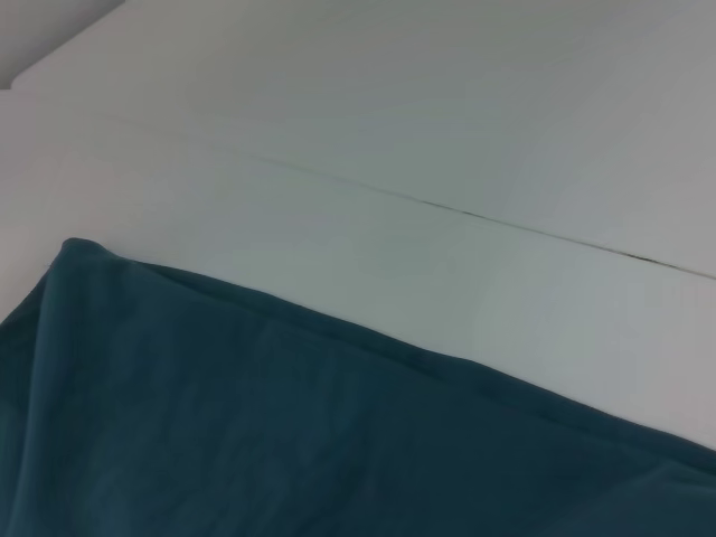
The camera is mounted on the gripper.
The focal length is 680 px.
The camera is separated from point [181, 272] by 19 inches.
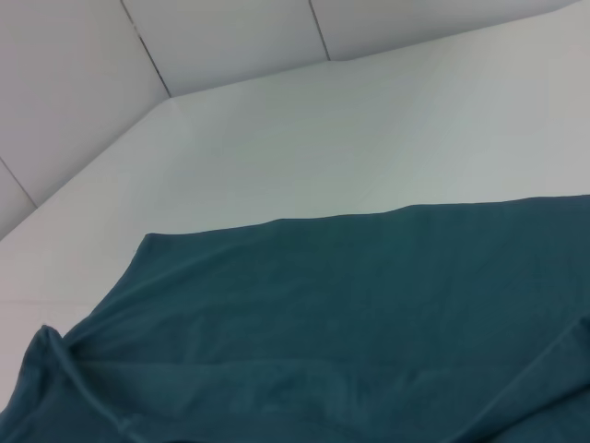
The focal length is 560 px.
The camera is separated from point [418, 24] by 35 inches.
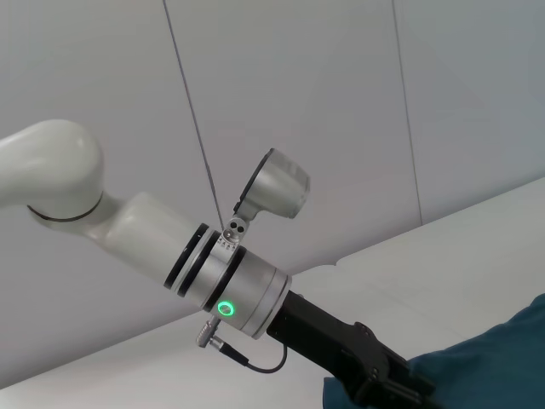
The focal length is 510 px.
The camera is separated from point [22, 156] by 15 inches.
